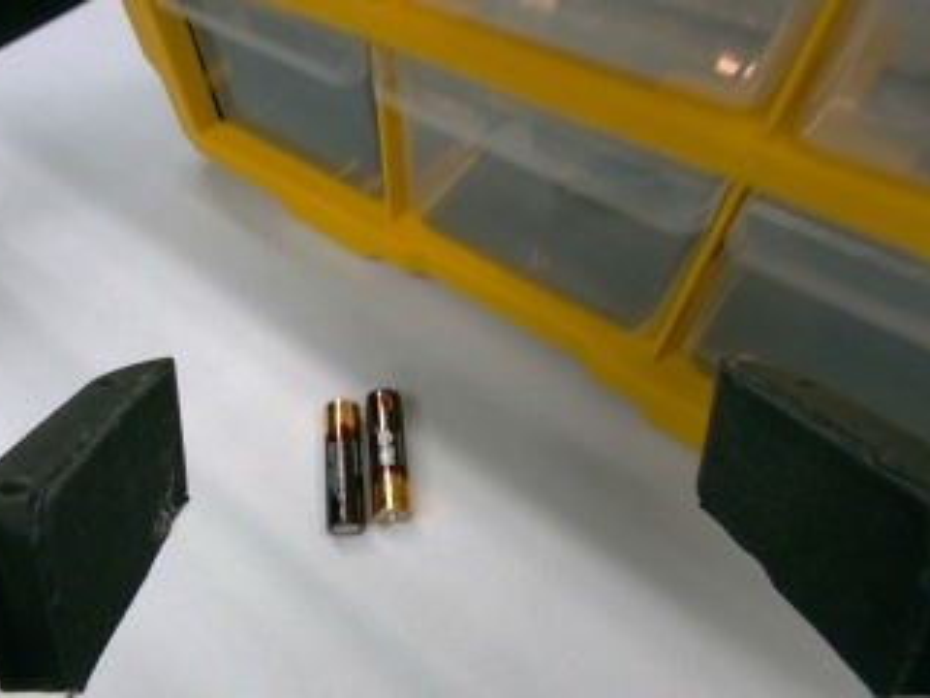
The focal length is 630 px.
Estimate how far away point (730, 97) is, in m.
0.148
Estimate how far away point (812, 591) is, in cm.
7.7
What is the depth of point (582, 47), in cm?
16.5
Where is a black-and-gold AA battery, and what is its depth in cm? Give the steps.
Location: (385, 411)
Endpoints: (382, 390), (392, 518)
Span in pixels = sqrt((392 - 382)**2 + (518 - 390)**2) = 128 px
True span ~ 4.7 cm
Distance = focal length * true span / span in pixels = 630 * 4.7 / 128 = 23.1 cm
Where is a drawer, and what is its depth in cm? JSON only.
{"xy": [919, 327], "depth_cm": 14.3}
